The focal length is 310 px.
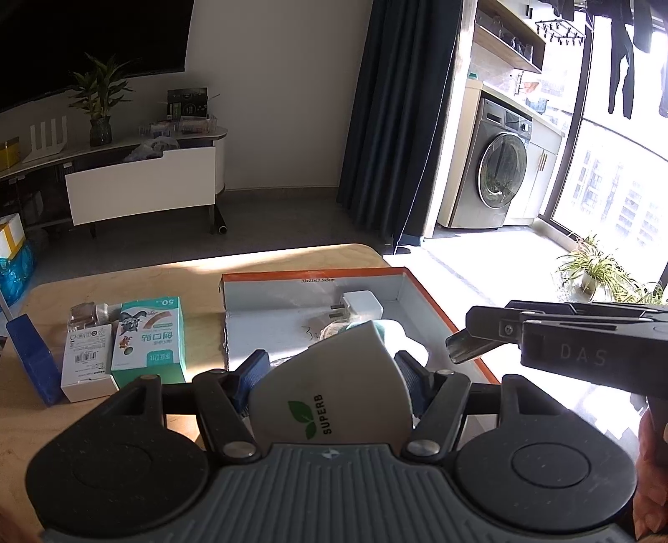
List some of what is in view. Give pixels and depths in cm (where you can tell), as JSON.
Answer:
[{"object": "orange-edged box", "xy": [421, 305], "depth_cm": 31.0}, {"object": "wooden table", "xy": [267, 267]}, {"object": "green carton", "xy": [150, 338], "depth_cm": 21.8}, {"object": "blue box", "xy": [31, 359]}, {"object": "white carton", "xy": [86, 359], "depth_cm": 18.8}]

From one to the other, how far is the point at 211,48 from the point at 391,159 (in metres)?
0.880

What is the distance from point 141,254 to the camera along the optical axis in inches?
37.74

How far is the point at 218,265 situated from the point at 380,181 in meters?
0.955

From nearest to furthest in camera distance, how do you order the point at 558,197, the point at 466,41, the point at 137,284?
the point at 137,284 < the point at 466,41 < the point at 558,197

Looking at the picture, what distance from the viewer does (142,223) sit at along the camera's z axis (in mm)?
1129

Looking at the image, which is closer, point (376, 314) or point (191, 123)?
point (376, 314)

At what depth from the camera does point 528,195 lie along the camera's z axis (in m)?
1.723

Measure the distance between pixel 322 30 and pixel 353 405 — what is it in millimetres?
1489

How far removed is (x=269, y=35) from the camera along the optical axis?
0.970 m

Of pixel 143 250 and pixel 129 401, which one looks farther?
pixel 143 250

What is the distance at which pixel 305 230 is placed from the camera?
1.255m

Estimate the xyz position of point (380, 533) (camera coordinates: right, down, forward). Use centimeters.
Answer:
(0.7, 3.9, 3.8)

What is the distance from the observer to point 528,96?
177.3 centimetres

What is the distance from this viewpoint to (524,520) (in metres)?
0.035

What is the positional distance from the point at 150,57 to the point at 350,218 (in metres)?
1.129

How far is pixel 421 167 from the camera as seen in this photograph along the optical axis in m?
1.012

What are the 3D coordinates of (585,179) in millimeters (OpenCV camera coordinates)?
(1852, -791, 1668)
